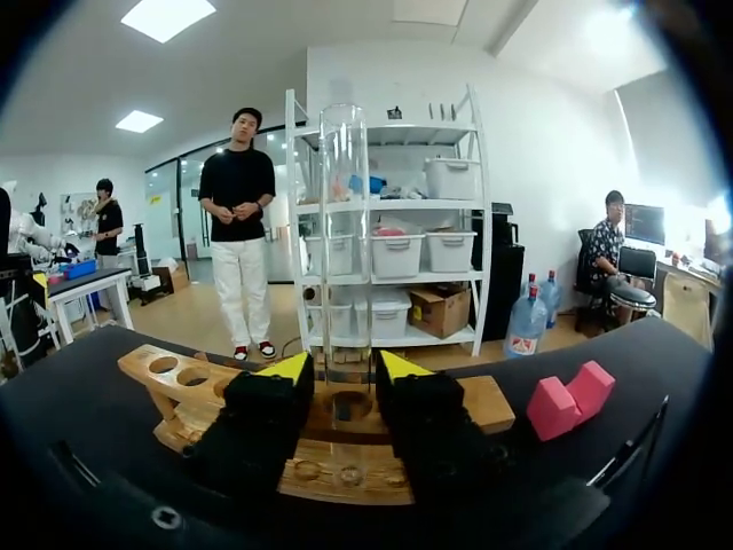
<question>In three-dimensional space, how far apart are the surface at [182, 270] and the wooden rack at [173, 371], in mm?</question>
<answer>My estimate is 4254 mm.</answer>
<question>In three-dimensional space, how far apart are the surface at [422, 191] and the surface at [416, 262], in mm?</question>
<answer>My estimate is 711 mm.</answer>
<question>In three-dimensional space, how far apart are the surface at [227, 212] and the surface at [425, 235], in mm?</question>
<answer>My estimate is 1202 mm.</answer>
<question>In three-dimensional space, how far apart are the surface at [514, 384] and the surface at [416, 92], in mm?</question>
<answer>My estimate is 2035 mm.</answer>
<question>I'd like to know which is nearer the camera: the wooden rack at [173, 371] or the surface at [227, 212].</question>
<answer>That would be the wooden rack at [173, 371].</answer>
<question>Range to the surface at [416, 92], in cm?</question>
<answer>Roughly 150.7 cm.</answer>
